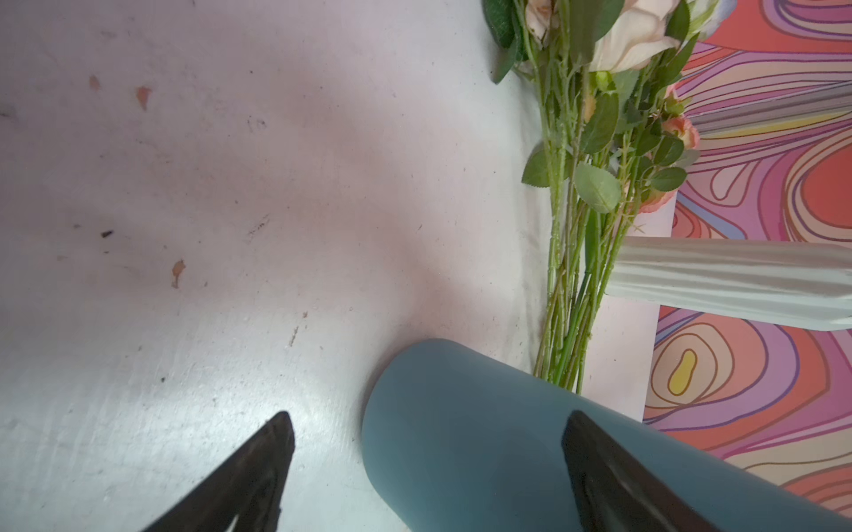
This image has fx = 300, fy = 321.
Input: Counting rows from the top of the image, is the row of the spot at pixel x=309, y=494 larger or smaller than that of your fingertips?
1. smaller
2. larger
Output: 2. larger
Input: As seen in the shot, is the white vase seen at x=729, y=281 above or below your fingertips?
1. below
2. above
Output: 2. above
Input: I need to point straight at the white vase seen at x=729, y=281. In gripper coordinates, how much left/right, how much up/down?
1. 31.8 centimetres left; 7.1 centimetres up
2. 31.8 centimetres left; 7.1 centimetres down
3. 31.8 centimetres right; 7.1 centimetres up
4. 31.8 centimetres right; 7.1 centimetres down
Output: 4. 31.8 centimetres right; 7.1 centimetres down
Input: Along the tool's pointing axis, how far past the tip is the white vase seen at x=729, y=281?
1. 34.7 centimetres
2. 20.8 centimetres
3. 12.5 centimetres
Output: 2. 20.8 centimetres
